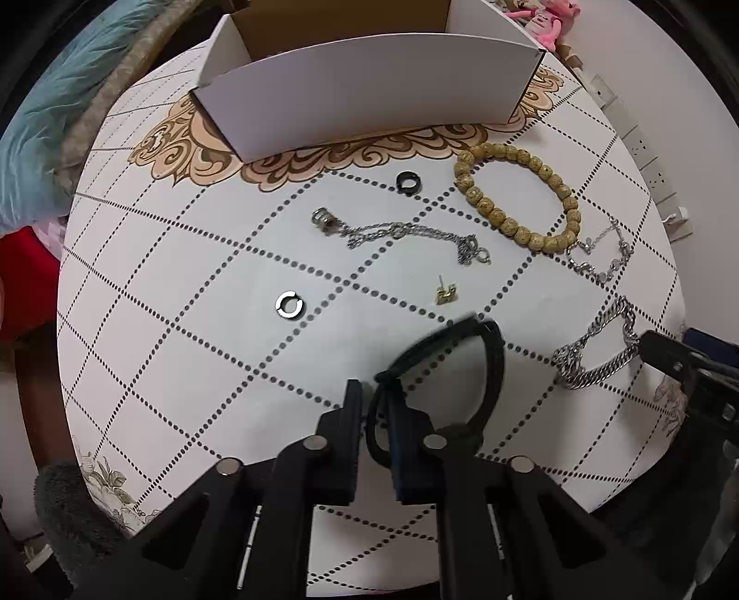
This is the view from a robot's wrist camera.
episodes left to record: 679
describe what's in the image A black gripper is over a white patterned table with bracelets, chains, small rings and a white box on it.
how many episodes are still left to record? There are 679 episodes left to record.
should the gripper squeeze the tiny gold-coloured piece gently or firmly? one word Gently
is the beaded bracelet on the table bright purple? No, it's tan.
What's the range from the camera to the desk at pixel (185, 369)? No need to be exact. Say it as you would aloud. thirteen centimetres
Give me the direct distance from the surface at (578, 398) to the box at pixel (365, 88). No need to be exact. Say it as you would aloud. twenty-one centimetres
